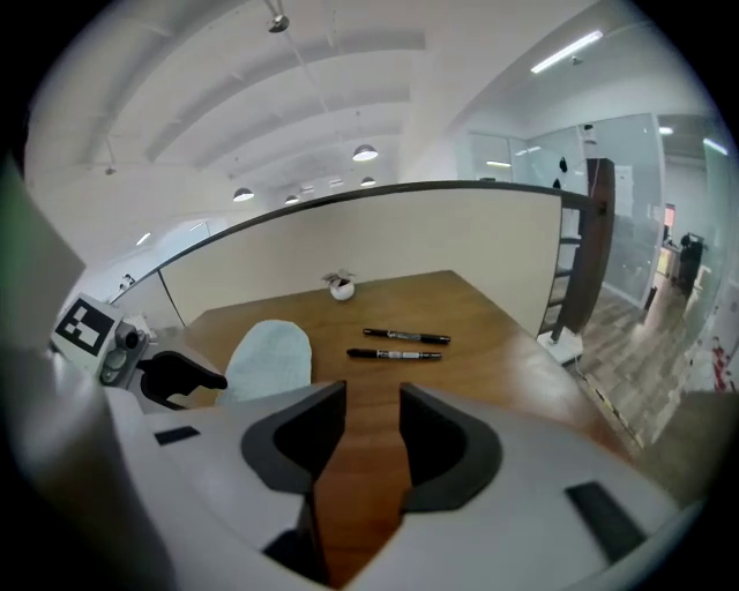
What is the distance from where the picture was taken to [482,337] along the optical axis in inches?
9.86

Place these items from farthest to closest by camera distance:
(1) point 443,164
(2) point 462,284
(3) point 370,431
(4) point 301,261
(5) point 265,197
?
1. (5) point 265,197
2. (1) point 443,164
3. (4) point 301,261
4. (2) point 462,284
5. (3) point 370,431

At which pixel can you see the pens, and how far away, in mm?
(407, 336), 281 mm

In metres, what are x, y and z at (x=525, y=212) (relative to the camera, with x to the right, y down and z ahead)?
(0.543, -0.290, 0.458)

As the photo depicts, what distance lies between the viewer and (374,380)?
0.718ft

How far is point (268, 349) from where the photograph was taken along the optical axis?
237 millimetres

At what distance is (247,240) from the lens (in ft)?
1.628

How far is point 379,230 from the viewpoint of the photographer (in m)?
0.497

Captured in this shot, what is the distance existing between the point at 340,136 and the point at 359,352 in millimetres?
5122

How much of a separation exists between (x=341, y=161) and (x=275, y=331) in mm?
4976

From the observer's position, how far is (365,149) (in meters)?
3.017

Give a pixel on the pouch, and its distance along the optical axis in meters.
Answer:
[271,354], 0.232 meters

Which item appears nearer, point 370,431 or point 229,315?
point 370,431

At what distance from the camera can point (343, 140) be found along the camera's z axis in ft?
11.275

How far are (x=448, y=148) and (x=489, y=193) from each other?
3.307m

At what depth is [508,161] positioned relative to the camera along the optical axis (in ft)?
7.819

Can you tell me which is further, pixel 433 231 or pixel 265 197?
pixel 265 197

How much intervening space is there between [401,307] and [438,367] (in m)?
0.177

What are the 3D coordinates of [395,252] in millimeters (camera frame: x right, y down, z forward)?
(73, -132, 523)
